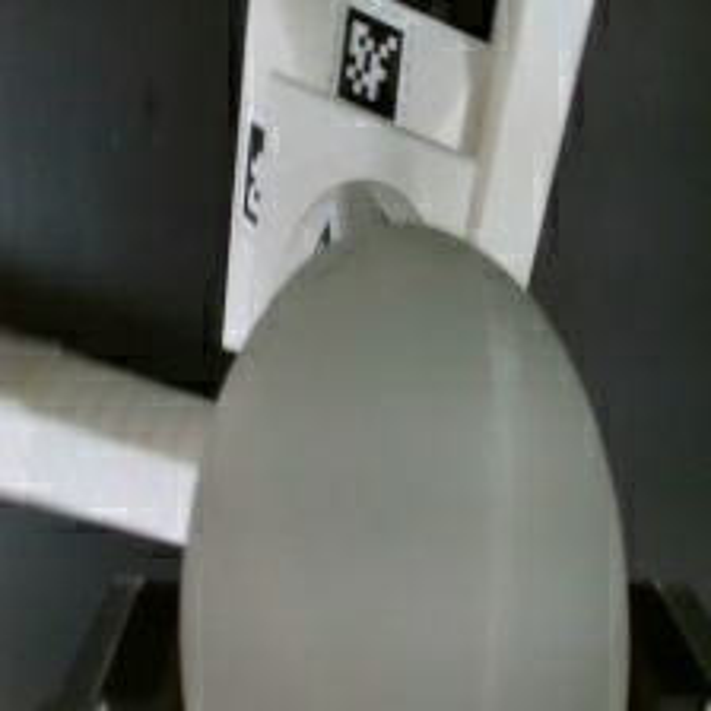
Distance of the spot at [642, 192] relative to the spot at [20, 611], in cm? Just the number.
29.4
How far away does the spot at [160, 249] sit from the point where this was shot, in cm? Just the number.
19.9
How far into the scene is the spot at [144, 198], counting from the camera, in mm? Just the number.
195
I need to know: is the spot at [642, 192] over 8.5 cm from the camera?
Yes.
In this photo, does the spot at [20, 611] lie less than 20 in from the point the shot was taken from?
Yes.
